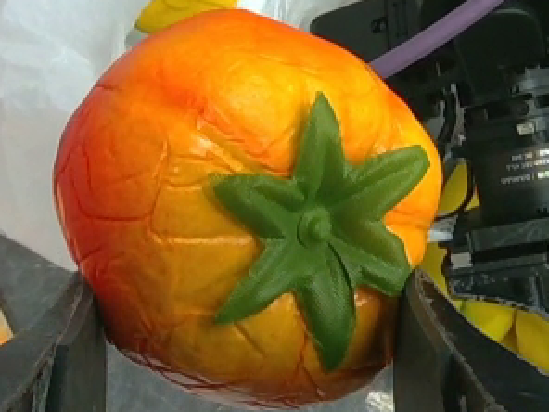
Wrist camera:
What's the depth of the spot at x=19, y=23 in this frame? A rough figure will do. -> About 34 cm
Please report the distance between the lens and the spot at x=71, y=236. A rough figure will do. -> About 13 cm
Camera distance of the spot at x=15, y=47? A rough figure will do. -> About 33 cm
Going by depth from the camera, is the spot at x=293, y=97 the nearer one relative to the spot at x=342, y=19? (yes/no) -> Yes
